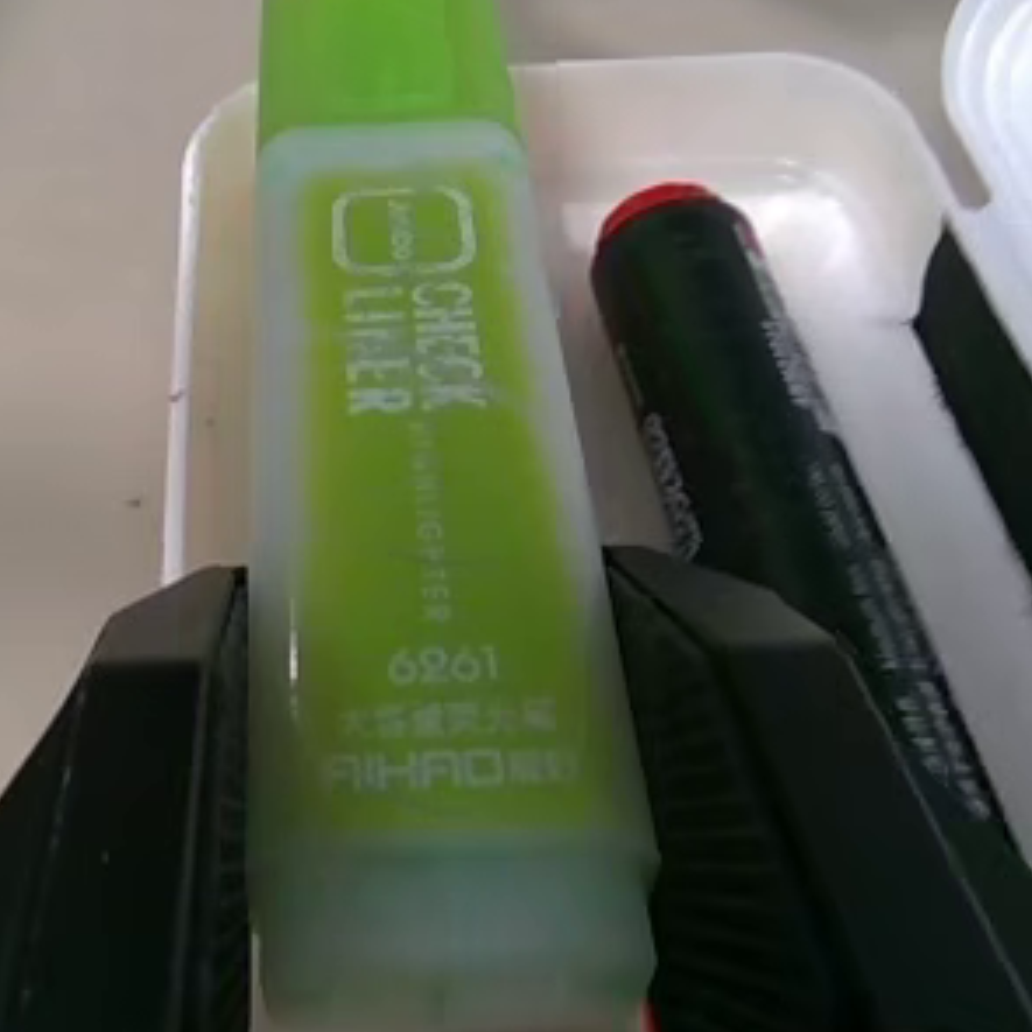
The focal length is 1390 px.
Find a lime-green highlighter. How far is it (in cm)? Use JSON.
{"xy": [453, 855], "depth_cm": 8.0}
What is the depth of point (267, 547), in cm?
9.5
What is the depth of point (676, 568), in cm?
9.2
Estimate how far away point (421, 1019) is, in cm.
8.1
